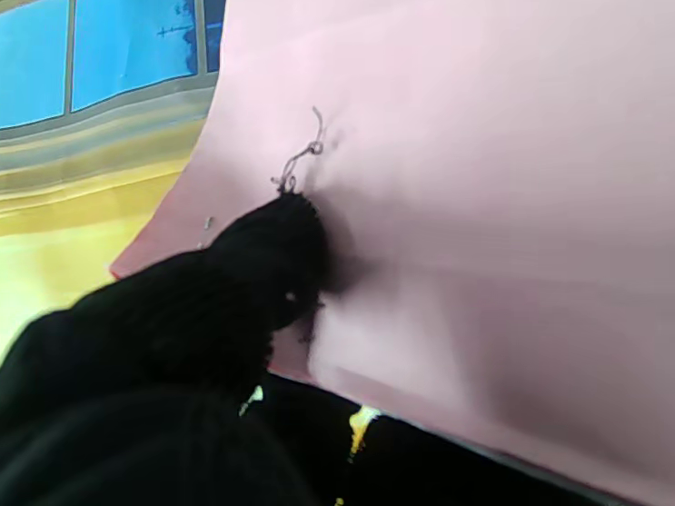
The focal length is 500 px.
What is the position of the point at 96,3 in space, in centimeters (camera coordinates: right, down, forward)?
(-33.9, -35.5, 65.6)

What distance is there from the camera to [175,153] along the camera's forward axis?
0.575m

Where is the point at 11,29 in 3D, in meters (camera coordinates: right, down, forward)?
(-0.485, -0.336, 0.668)

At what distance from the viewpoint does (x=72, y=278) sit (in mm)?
552

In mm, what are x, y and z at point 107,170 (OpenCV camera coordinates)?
(-287, -105, 583)

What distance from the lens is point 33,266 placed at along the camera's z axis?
562mm

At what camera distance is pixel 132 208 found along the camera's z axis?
0.566 m

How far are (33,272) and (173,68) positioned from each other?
0.313 metres

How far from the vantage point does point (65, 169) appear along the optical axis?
0.592m

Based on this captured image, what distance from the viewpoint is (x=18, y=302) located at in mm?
549

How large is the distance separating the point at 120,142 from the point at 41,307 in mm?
227

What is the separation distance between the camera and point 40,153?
60.3 centimetres

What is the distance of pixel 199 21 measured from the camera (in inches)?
24.49

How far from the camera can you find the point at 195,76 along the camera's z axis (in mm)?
600
